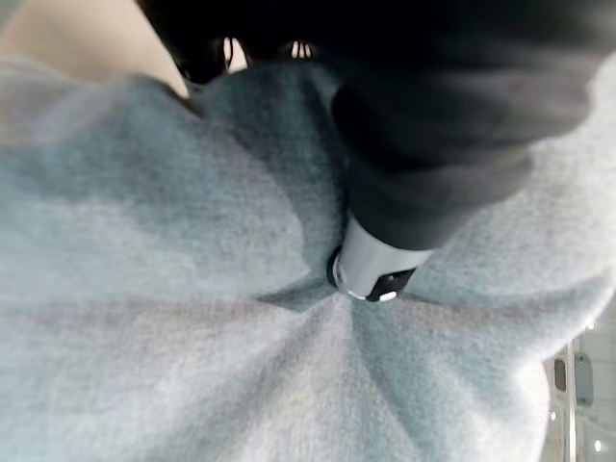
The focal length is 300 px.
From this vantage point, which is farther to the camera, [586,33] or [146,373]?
[146,373]

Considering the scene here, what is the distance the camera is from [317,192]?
8.8 cm

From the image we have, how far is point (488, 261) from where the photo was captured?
0.302ft

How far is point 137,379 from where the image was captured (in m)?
0.084

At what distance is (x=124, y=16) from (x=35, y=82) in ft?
0.370

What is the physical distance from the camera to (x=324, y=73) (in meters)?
0.082

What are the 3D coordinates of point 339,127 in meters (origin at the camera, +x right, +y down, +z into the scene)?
(0.005, -0.026, 0.065)

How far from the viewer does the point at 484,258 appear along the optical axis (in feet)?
0.302

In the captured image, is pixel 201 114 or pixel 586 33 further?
pixel 201 114

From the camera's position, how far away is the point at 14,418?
0.246 ft

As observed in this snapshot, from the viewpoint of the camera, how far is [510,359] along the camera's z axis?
97 mm

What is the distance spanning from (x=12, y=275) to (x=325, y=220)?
3.36 inches

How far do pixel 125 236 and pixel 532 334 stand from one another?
0.125 meters

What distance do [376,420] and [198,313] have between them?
70 mm

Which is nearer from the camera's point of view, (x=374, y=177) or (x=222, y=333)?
(x=374, y=177)

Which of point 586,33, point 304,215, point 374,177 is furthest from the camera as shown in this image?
point 304,215

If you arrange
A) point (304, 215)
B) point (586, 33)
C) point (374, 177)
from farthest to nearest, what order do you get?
point (304, 215) > point (374, 177) > point (586, 33)

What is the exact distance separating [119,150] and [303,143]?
1.93 inches

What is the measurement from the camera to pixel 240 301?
0.095 metres

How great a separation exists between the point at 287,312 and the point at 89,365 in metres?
0.056

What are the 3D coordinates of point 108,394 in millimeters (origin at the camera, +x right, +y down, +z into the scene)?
(-56, 40, 82)

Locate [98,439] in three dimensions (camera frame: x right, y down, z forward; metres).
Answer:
(-0.058, 0.052, 0.081)

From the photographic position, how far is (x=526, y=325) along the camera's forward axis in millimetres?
97
